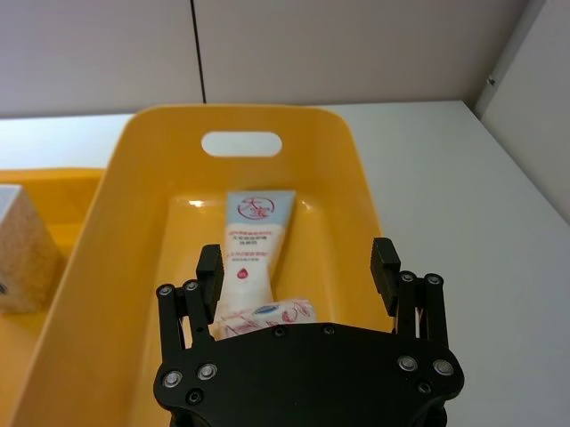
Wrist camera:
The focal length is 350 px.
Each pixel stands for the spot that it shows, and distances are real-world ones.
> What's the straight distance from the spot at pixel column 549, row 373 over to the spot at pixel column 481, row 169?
It's about 26.9cm.
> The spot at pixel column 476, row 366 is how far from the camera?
The camera is 30.9cm from the spot at pixel column 476, row 366.
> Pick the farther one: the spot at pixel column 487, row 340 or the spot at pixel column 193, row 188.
The spot at pixel column 193, row 188.
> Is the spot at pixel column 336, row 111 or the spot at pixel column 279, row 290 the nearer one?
Going with the spot at pixel column 279, row 290.
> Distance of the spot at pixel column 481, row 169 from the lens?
48.4cm from the camera.
